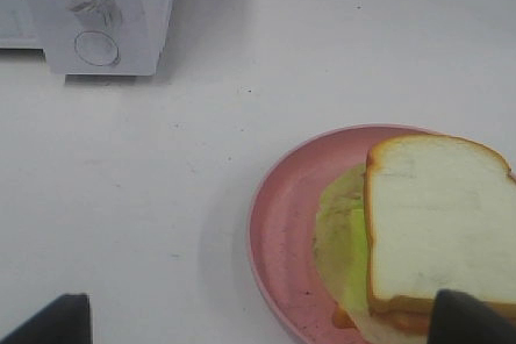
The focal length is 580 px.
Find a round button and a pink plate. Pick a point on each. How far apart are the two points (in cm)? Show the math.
Round button: pixel (95, 48), depth ≈ 49.3 cm
Pink plate: pixel (285, 205), depth ≈ 43.7 cm
Offset across the image ≈ 20.5 cm
Depth offset = 49.3 − 43.7 = 5.6 cm
Straight-line distance = √(offset across the image² + depth offset²) = √(20.5² + 5.6²) = 21.3 cm
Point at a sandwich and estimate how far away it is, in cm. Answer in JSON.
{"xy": [429, 217], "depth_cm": 37.5}
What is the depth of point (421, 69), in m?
0.557
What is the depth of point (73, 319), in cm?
10.6
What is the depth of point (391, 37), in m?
0.587
